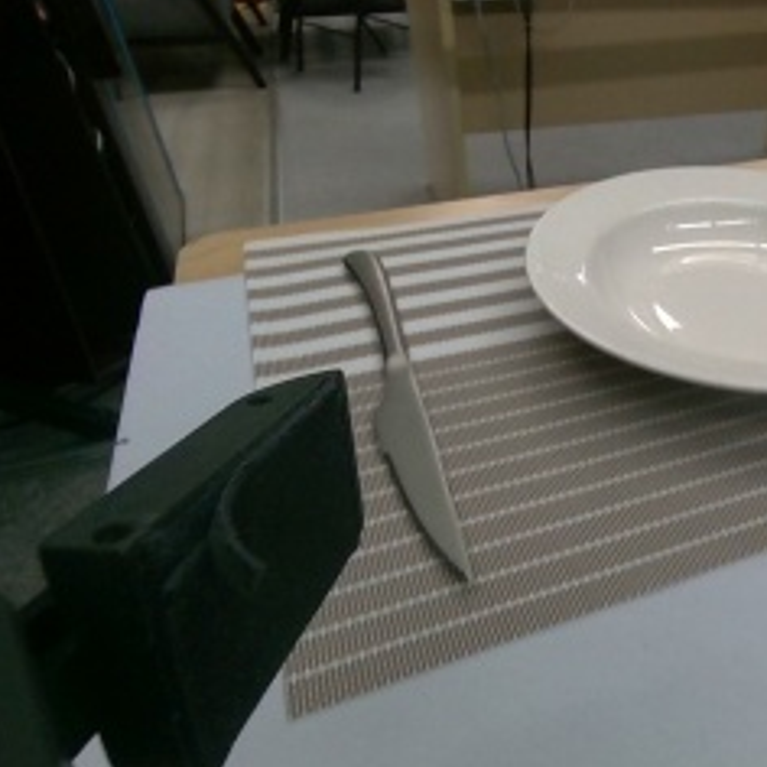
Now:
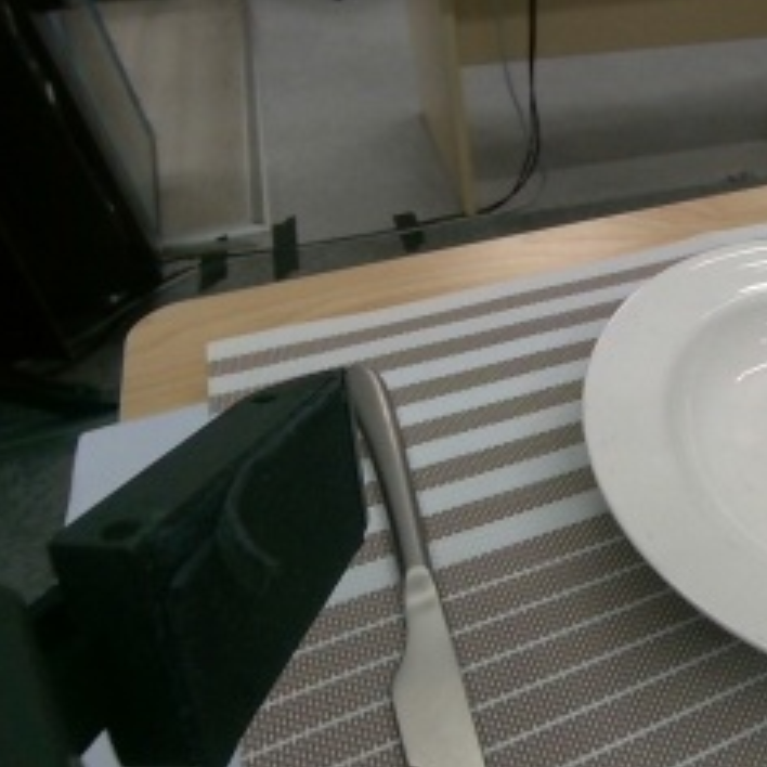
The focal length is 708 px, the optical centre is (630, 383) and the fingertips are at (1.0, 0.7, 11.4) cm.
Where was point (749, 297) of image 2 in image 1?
[655, 200]
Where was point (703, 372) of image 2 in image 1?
[621, 247]
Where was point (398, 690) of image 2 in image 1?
[378, 418]
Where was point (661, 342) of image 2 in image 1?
[589, 222]
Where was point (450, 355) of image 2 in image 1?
[434, 250]
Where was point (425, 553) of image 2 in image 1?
[405, 350]
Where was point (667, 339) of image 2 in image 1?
[593, 221]
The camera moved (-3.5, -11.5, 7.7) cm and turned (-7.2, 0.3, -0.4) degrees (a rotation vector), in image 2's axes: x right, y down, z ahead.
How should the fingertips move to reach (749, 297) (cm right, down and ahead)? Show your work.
In image 1: (655, 200)
Lens distortion: small
Corrected for the turn = (655, 200) rotated by (7.2, -0.3, 0.4) degrees = (654, 102)
Parallax in y = 102 - 297 = -195 px
Pixels from centre = 102 - 383 = -281 px
Depth = (focal length · move down - pixels from centre · move ahead) / parallax = (708 · (-11.5) - (-281) · 7.7) / (-195) = (-8142 - (-2163.7)) / (-195) = -5978.3 / (-195) = 30.7 cm
Right of the camera = (x - centre x) · depth / focal length = (749 - 630) · 30.7 / 708 = 5.2 cm
Down from the camera = (y - centre y) · depth / focal length = (297 - 383) · 30.7 / 708 = -3.7 cm
Offset = (right, down, depth) - fingertips = (5.2, -3.7, 30.7) - (1.0, 0.7, 11.4) = (4.2, -4.4, 19.3) cm
If I closed now, would that point be between the fingertips? no
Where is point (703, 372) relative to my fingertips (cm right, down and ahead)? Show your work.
In image 1: (621, 247)
Lens distortion: small
Corrected for the turn = (621, 247) rotated by (7.2, -0.3, 0.4) degrees = (618, 152)
Parallax in y = 152 - 372 = -220 px
Pixels from centre = 152 - 383 = -231 px
Depth = (focal length · move down - pixels from centre · move ahead) / parallax = (708 · (-11.5) - (-231) · 7.7) / (-220) = (-8142 - (-1778.7)) / (-220) = -6363.3 / (-220) = 28.9 cm
Right of the camera = (x - centre x) · depth / focal length = (703 - 630) · 28.9 / 708 = 3.0 cm
Down from the camera = (y - centre y) · depth / focal length = (372 - 383) · 28.9 / 708 = -0.4 cm
Offset = (right, down, depth) - fingertips = (3.0, -0.4, 28.9) - (1.0, 0.7, 11.4) = (2.0, -1.1, 17.5) cm
If I closed now, would that point be between the fingertips? no
